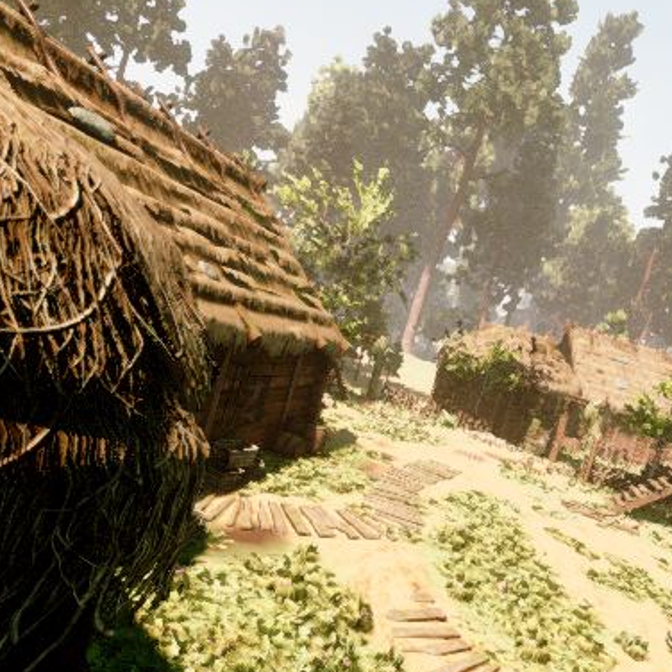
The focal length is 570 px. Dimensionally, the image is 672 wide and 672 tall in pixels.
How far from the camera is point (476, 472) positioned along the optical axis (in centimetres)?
2005

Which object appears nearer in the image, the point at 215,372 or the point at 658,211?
the point at 215,372

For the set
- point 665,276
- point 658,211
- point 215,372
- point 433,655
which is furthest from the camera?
point 658,211

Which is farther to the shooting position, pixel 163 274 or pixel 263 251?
pixel 263 251

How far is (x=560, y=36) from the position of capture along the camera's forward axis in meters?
64.2

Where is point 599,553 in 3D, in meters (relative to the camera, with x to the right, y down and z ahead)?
(7.39, 6.09, 14.81)

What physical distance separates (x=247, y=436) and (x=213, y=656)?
28.7 ft

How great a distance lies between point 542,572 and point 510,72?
200 feet

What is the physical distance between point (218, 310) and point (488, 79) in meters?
63.4

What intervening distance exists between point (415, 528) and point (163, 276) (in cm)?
1170

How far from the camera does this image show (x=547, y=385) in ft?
104

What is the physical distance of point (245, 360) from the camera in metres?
14.1

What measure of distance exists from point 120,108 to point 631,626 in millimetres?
15529

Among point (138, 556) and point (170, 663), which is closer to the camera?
point (138, 556)

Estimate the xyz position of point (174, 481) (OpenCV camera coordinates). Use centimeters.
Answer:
(-57, 53, 210)

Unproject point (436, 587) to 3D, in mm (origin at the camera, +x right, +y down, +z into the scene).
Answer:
(1971, 4878, 10581)

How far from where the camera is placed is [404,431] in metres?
24.0

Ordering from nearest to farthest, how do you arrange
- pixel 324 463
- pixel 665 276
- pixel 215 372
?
pixel 215 372, pixel 324 463, pixel 665 276

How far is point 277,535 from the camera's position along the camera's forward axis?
10.7 metres

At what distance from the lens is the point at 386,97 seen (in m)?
73.1

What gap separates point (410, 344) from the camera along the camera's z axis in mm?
70133

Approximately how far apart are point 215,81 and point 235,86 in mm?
2143

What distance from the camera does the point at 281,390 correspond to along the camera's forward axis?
648 inches
